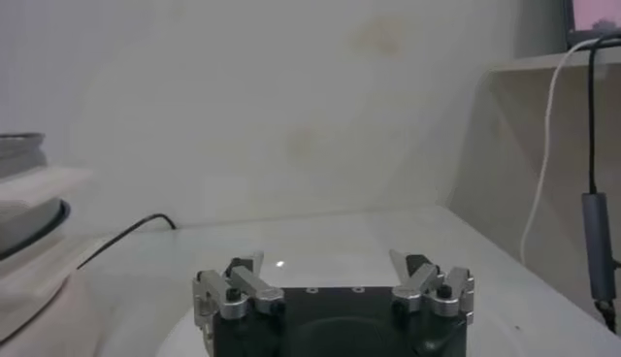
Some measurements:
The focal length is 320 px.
Length of the straight line joining the spot at (386, 123) and the spot at (578, 151)?
[A] 0.208 meters [B] 0.418 meters
Answer: [B] 0.418 meters
How far away from the viewer does the spot at (147, 19) sit?
[A] 0.537 meters [B] 0.274 meters [C] 0.071 meters [D] 0.140 meters
Answer: [A] 0.537 meters
Give the depth of the spot at (304, 243) relative to the camera.
[A] 2.204 meters [B] 1.082 meters [C] 0.532 meters
Answer: [C] 0.532 meters
